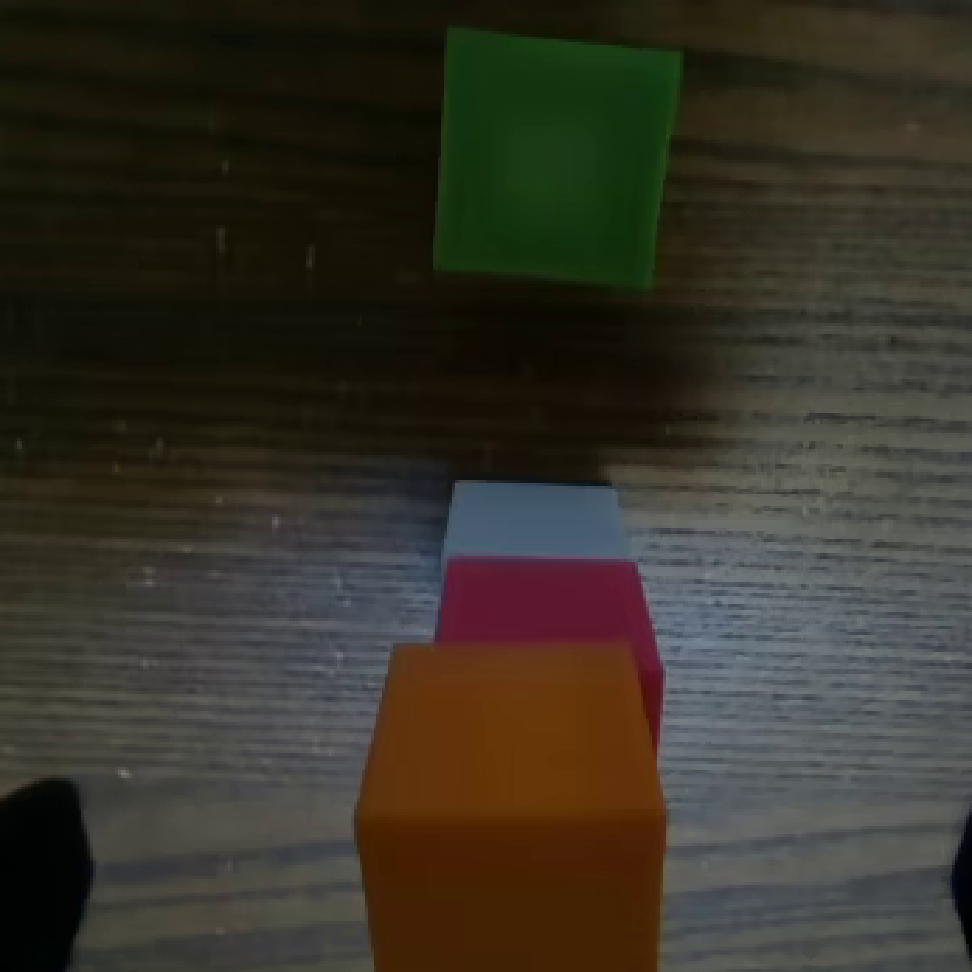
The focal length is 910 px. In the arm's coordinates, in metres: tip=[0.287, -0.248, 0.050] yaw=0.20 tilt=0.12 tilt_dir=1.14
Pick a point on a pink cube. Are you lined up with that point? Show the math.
Pink cube: at (549, 602)
Where the gripper would land: (513, 845)
Gap right in the picture: about 0.004 m
Gap up in the picture: about 0.016 m
Picture right, in the arm's axes = (cos(yaw), sin(yaw)) = (cos(0.20), sin(0.20)) = (0.980, 0.199)
Picture up, in the arm's axes = (-sin(yaw), cos(yaw)) = (-0.199, 0.980)
Move = gap right * picture right + gap up * picture up = 0.004 * (0.980, 0.199) + 0.016 * (-0.199, 0.980) = (0.001, 0.016) m
New position = tip + move = (0.287, -0.248) + (0.001, 0.016) = (0.288, -0.232) m
Length of the move = sqrt(0.001^2 + 0.016^2) = 0.016 m
Lined up (within 0.02 m)? 0.016 < 0.02, so yes
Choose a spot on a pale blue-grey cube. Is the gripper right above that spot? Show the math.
Pale blue-grey cube: at (537, 521)
Where the gripper would land: (513, 845)
Gap right in the picture: about 0.004 m
Gap up in the picture: about 0.018 m
Picture right, in the arm's axes = (cos(yaw), sin(yaw)) = (cos(0.20), sin(0.20)) = (0.980, 0.199)
Picture up, in the arm's axes = (-sin(yaw), cos(yaw)) = (-0.199, 0.980)
Move = gap right * picture right + gap up * picture up = 0.004 * (0.980, 0.199) + 0.018 * (-0.199, 0.980) = (0.000, 0.018) m
New position = tip + move = (0.287, -0.248) + (0.000, 0.018) = (0.287, -0.230) m
Length of the move = sqrt(0.000^2 + 0.018^2) = 0.018 m
Lined up (within 0.02 m)? 0.018 < 0.02, so yes
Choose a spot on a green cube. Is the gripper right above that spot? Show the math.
Green cube: at (554, 155)
Where the gripper would land: (513, 845)
Gap right in the picture: about 0.005 m
Gap up in the picture: about 0.068 m
Picture right, in the arm's axes = (cos(yaw), sin(yaw)) = (cos(0.20), sin(0.20)) = (0.980, 0.199)
Picture up, in the arm's axes = (-sin(yaw), cos(yaw)) = (-0.199, 0.980)
Move = gap right * picture right + gap up * picture up = 0.005 * (0.980, 0.199) + 0.068 * (-0.199, 0.980) = (-0.009, 0.068) m
New position = tip + move = (0.287, -0.248) + (-0.009, 0.068) = (0.278, -0.180) m
Length of the move = sqrt((-0.009)^2 + 0.068^2) = 0.069 m
Lined up (within 0.02 m)? 0.069 >= 0.02, so no
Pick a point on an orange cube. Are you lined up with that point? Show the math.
Orange cube: at (509, 737)
Where the gripper would land: (513, 845)
Gap right in the picture: about 0.000 m
Gap up in the picture: about 0.018 m
Picture right, in the arm's axes = (cos(yaw), sin(yaw)) = (cos(0.20), sin(0.20)) = (0.980, 0.199)
Picture up, in the arm's axes = (-sin(yaw), cos(yaw)) = (-0.199, 0.980)
Move = gap right * picture right + gap up * picture up = 0.000 * (0.980, 0.199) + 0.018 * (-0.199, 0.980) = (-0.004, 0.018) m
New position = tip + move = (0.287, -0.248) + (-0.004, 0.018) = (0.283, -0.230) m
Length of the move = sqrt((-0.004)^2 + 0.018^2) = 0.018 m
Lined up (within 0.02 m)? 0.018 < 0.02, so yes
